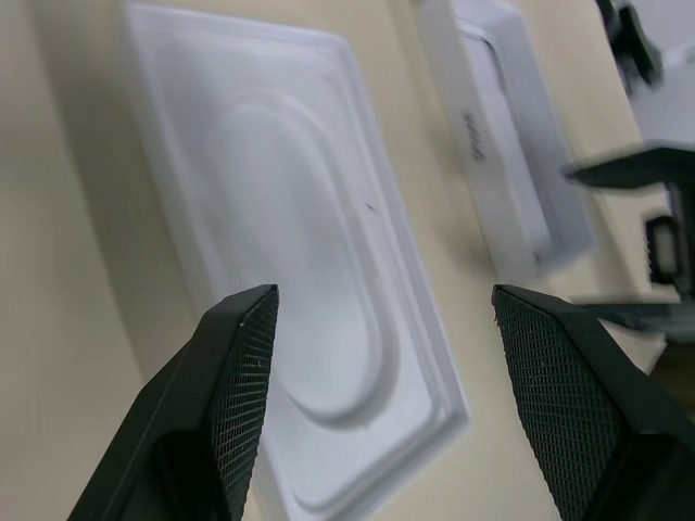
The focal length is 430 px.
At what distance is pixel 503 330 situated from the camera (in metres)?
0.102

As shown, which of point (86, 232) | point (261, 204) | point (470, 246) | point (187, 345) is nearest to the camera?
point (187, 345)

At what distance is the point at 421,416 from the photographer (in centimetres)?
18.9

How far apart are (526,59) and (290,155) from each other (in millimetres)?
217

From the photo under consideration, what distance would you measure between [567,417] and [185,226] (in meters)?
0.115

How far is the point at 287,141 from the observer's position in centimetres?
16.9

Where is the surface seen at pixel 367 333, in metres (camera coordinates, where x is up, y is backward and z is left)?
(-0.029, -0.177, -0.008)

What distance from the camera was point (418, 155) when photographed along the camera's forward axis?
227 millimetres

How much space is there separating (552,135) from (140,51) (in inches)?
10.42

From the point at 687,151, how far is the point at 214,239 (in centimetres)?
20.1

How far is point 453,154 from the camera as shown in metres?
0.251

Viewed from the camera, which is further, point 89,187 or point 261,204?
point 261,204

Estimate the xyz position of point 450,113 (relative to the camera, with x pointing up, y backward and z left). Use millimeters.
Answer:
(90, -255, -61)

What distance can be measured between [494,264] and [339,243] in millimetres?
120

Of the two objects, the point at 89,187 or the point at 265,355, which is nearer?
the point at 265,355

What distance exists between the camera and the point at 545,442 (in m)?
0.077

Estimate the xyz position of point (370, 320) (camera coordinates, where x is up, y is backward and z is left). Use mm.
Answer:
(-24, -180, -10)

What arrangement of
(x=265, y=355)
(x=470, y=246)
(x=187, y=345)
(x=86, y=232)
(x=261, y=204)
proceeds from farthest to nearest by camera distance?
(x=470, y=246), (x=261, y=204), (x=86, y=232), (x=265, y=355), (x=187, y=345)

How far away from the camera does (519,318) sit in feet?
0.299

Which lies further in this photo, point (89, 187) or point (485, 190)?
point (485, 190)

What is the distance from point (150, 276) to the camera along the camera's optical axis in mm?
127

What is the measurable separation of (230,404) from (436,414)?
0.486 feet

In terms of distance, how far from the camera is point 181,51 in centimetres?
14.4
